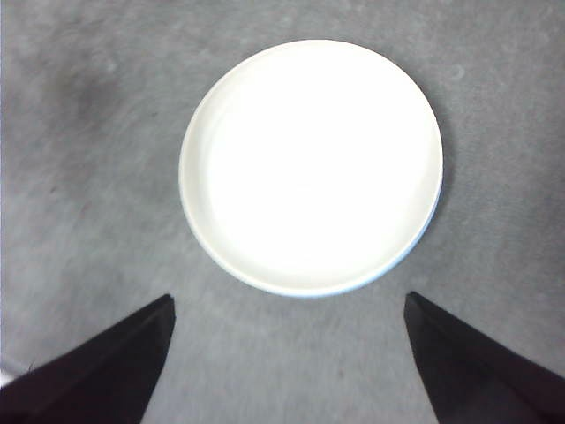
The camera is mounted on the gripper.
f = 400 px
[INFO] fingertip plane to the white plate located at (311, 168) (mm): 220
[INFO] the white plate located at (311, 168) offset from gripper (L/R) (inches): 0.7 right
